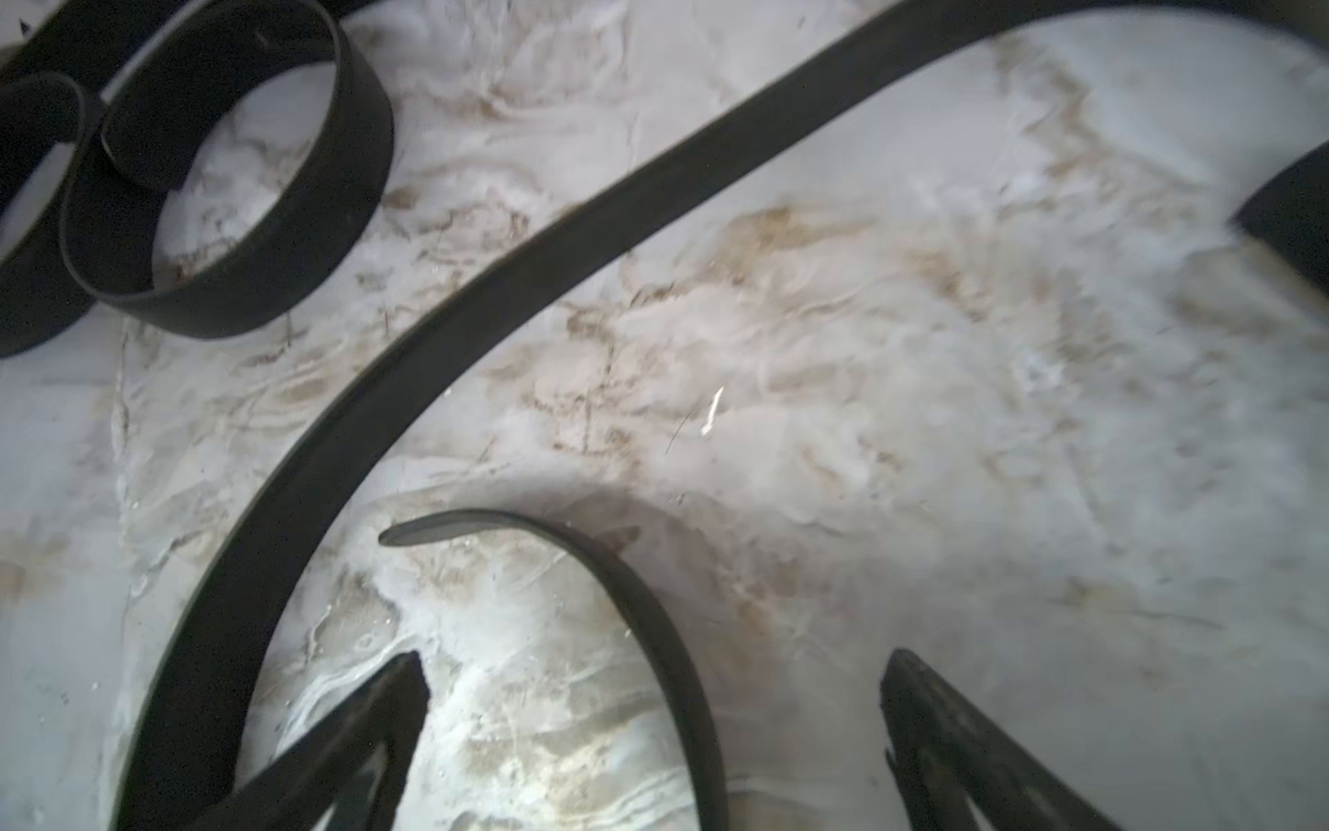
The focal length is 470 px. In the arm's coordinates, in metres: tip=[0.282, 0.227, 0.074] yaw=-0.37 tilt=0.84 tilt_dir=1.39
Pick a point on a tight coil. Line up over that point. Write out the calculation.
Tight coil: pixel (288, 289)
Spot straight below the gripper: (694, 652)
Offset right in the image ~ -0.188 m
Offset up in the image ~ 0.141 m
Image right, in the arm's axes = (cos(yaw), sin(yaw)) = (cos(-0.37), sin(-0.37)) = (0.932, -0.362)
Image up, in the arm's axes = (-sin(yaw), cos(yaw)) = (0.362, 0.932)
Move = offset right * image right + offset up * image up = -0.188 * (0.932, -0.362) + 0.141 * (0.362, 0.932) = (-0.124, 0.199) m
New position = tip + move = (0.282, 0.227) + (-0.124, 0.199) = (0.158, 0.426) m
Length of the move = sqrt((-0.124)**2 + 0.199**2) = 0.234 m
Lined up before the move (within 0.02 m)? 0.234 >= 0.02, so no
